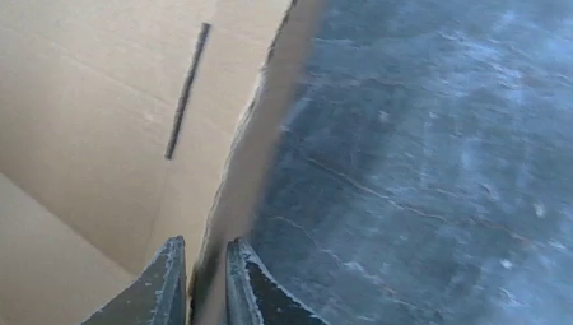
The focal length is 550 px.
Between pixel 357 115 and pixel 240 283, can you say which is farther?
pixel 357 115

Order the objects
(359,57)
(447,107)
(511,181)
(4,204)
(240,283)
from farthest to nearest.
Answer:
(4,204), (359,57), (447,107), (511,181), (240,283)

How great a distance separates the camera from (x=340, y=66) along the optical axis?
0.273 metres

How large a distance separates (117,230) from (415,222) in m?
0.133

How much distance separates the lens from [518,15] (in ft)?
0.846

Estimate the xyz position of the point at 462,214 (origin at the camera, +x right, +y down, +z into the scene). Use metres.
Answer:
(0.067, 0.021, 0.224)

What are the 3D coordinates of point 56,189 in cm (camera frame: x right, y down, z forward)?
(-12.2, 1.4, 27.7)

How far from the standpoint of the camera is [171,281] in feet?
0.346

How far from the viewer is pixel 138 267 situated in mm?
246

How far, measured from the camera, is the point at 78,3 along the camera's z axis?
0.259 m

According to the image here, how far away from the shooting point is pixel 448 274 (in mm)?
215

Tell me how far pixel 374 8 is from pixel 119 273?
18.0 cm

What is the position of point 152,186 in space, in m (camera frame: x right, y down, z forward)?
(-0.060, 0.011, 0.238)

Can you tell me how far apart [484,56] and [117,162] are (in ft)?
0.556

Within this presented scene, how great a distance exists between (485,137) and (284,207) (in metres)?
0.087

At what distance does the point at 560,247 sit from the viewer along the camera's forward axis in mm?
209

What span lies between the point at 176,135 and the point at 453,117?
117 millimetres

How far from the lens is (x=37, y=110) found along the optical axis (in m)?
0.284

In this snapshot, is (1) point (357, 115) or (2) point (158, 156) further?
(1) point (357, 115)

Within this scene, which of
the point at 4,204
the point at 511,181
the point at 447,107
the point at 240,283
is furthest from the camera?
the point at 4,204

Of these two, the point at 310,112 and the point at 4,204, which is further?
the point at 4,204

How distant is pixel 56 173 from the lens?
27.7 cm

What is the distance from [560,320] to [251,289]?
141 mm
